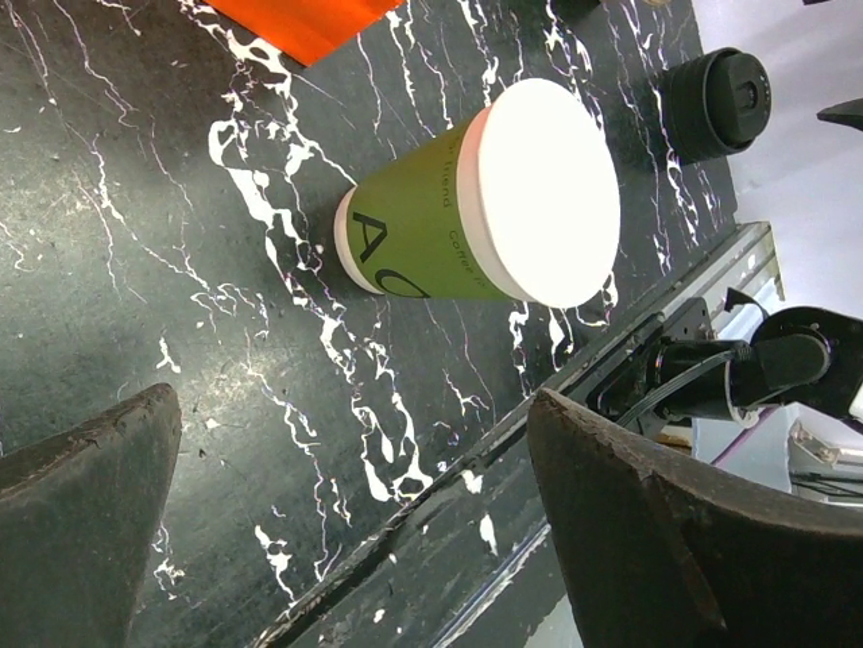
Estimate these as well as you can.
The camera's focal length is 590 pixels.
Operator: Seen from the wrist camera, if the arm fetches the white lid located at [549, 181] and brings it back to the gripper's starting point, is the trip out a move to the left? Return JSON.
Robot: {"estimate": "no"}
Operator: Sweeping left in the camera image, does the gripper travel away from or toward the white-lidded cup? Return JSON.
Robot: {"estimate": "away from"}
